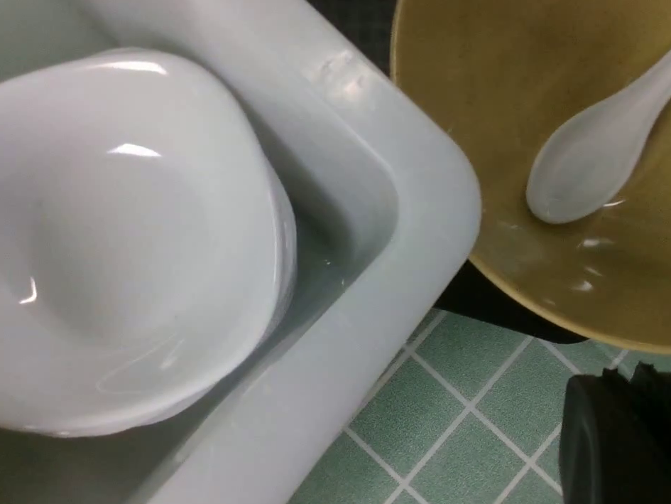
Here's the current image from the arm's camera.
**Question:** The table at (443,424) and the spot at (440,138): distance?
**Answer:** ~0.176 m.

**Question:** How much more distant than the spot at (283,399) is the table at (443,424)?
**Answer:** ~0.137 m.

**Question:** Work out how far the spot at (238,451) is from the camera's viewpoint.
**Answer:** ~0.173 m.

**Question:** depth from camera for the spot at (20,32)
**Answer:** ~0.341 m.

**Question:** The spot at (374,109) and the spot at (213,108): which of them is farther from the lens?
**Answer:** The spot at (213,108).

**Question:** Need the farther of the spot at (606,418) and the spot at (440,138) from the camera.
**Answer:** The spot at (440,138).

